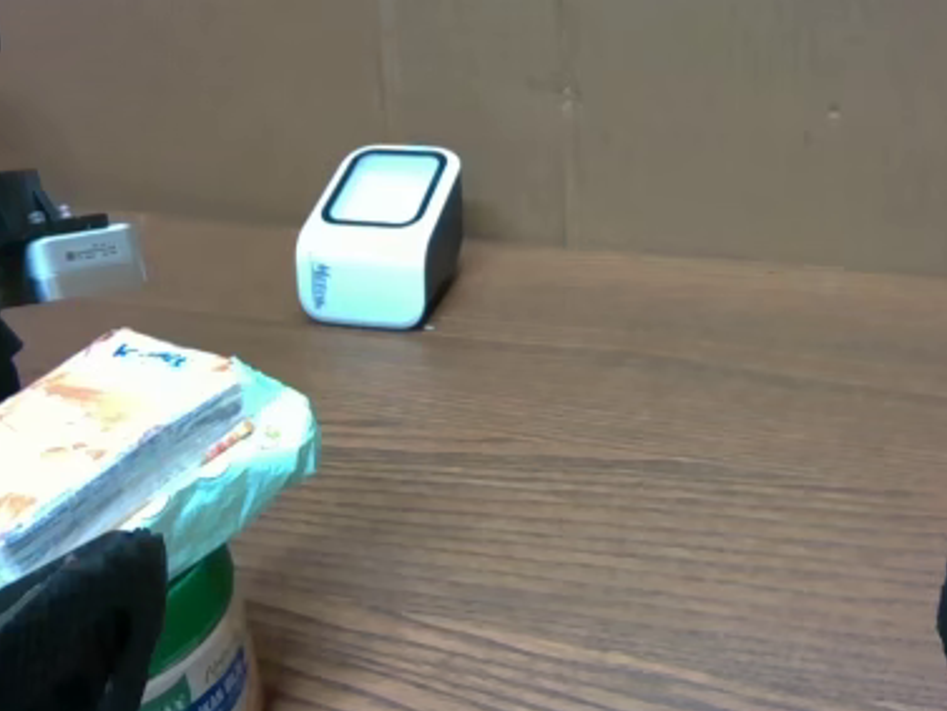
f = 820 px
(1) right shift needed to reach the green-lidded canister near <202, 692>?
A: No
B: Yes
Solution: A
(2) Approach-axis distance from fingertips to the green-lidded canister near <202, 692>, please.
A: 1.4 cm
B: 2.5 cm
C: 7.8 cm
D: 4.4 cm
Solution: C
(3) Do the fingers need to come up or go down in the wrist cam's view to aim at the green-lidded canister near <202, 692>?
A: up
B: down
Solution: B
